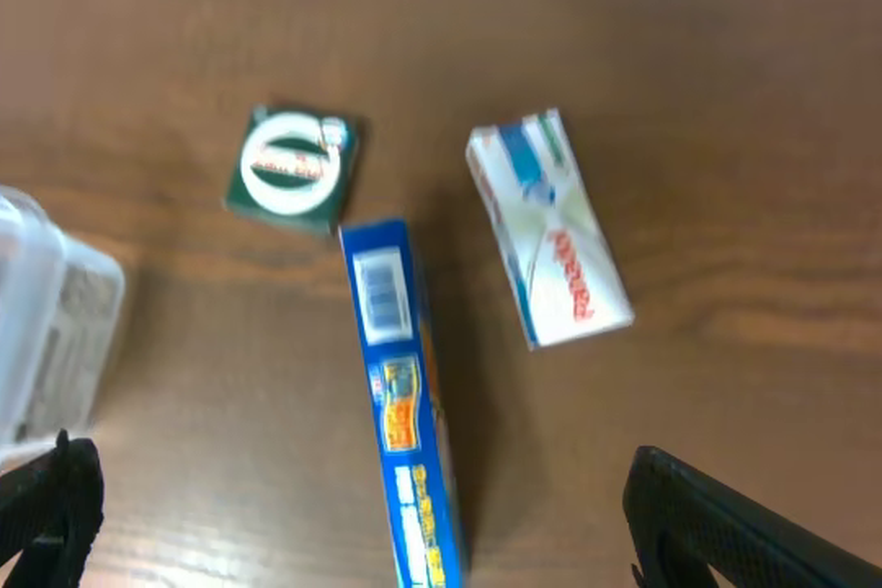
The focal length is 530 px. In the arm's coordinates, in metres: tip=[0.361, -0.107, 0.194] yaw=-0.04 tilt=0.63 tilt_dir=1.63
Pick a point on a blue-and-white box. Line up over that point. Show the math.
Blue-and-white box: at (400, 392)
Where the gripper would land: (385, 441)
Offset right in the picture ≈ 0.006 m
Offset up in the picture ≈ 0.018 m
Picture right, in the arm's axes = (cos(yaw), sin(yaw)) = (cos(-0.04), sin(-0.04)) = (0.999, -0.040)
Picture up, in the arm's axes = (-sin(yaw), cos(yaw)) = (0.040, 0.999)
Move = offset right × picture right + offset up × picture up = 0.006 × (0.999, -0.040) + 0.018 × (0.040, 0.999) = (0.007, 0.018) m
New position = tip + move = (0.361, -0.107) + (0.007, 0.018) = (0.368, -0.089) m
Distance to move = √(0.007² + 0.018²) = 0.019 m
Lined up before the move (within 0.02 m)? 0.019 < 0.02, so yes
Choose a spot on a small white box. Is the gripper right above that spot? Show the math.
Small white box: at (551, 231)
Where the gripper would land: (385, 441)
Offset right in the picture ≈ 0.084 m
Offset up in the picture ≈ 0.101 m
Picture right, in the arm's axes = (cos(yaw), sin(yaw)) = (cos(-0.04), sin(-0.04)) = (0.999, -0.040)
Picture up, in the arm's axes = (-sin(yaw), cos(yaw)) = (0.040, 0.999)
Move = offset right × picture right + offset up × picture up = 0.084 × (0.999, -0.040) + 0.101 × (0.040, 0.999) = (0.088, 0.098) m
New position = tip + move = (0.361, -0.107) + (0.088, 0.098) = (0.449, -0.009) m
Distance to move = √(0.088² + 0.098²) = 0.132 m
Lined up (within 0.02 m)? 0.132 ≥ 0.02, so no
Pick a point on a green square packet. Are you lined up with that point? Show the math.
Green square packet: at (289, 164)
Where the gripper would land: (385, 441)
Offset right in the picture ≈ -0.057 m
Offset up in the picture ≈ 0.147 m
Picture right, in the arm's axes = (cos(yaw), sin(yaw)) = (cos(-0.04), sin(-0.04)) = (0.999, -0.040)
Picture up, in the arm's axes = (-sin(yaw), cos(yaw)) = (0.040, 0.999)
Move = offset right × picture right + offset up × picture up = -0.057 × (0.999, -0.040) + 0.147 × (0.040, 0.999) = (-0.051, 0.149) m
New position = tip + move = (0.361, -0.107) + (-0.051, 0.149) = (0.310, 0.042) m
Distance to move = √((-0.051)² + 0.149²) = 0.157 m
Lined up (within 0.02 m)? 0.157 ≥ 0.02, so no
